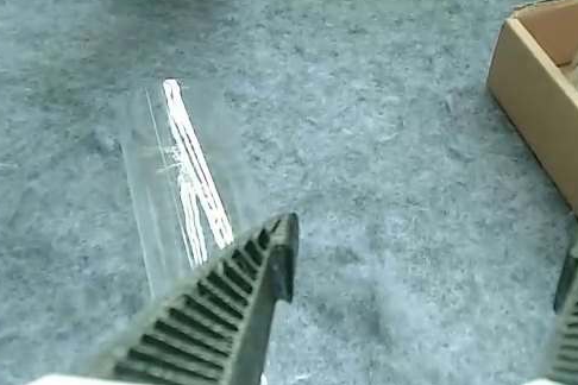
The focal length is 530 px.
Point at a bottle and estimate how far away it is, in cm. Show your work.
Position in the image: (181, 184)
Edges: (131, 195), (247, 169)
Size in pixels = √((247 - 131)² + (195 - 169)²) = 119 px
True size ≈ 4.6 cm
Distance from the camera = focal length × true size / size in pixels = 530 × 4.6 / 119 = 20.5 cm
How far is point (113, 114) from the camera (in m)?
0.235
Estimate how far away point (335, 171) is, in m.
0.221
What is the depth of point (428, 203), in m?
0.213
